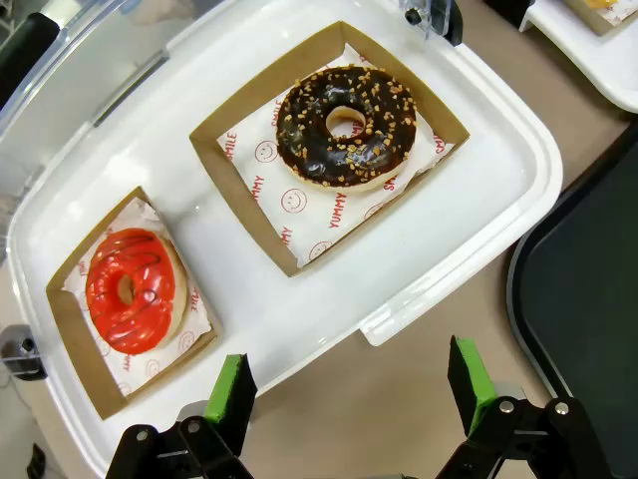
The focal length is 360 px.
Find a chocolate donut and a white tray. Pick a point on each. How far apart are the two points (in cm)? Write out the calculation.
Chocolate donut: at (355, 164), depth ≈ 20.8 cm
White tray: at (406, 259), depth ≈ 22.8 cm
Gap across the image ≈ 6.7 cm
Depth gap = 22.8 − 20.8 = 2.0 cm
Total distance = √(gap across the image² + depth gap²) = √(6.7² + 2.0²) = 7.0 cm
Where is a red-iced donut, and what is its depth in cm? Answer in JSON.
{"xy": [136, 279], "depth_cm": 23.0}
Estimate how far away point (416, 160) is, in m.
0.230
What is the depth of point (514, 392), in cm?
9.4
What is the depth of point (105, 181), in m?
0.297
